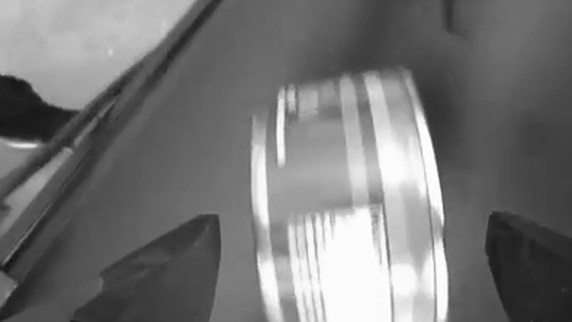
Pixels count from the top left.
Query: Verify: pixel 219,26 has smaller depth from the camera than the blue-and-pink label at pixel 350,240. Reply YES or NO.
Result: NO
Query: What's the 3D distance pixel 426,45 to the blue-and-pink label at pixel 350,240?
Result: About 0.138 m
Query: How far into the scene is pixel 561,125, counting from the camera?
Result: About 0.194 m
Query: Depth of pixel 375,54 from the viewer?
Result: About 0.214 m
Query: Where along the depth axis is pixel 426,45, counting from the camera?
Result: About 0.215 m
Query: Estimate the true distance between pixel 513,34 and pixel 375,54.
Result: About 0.067 m
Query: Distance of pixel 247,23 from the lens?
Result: About 0.226 m
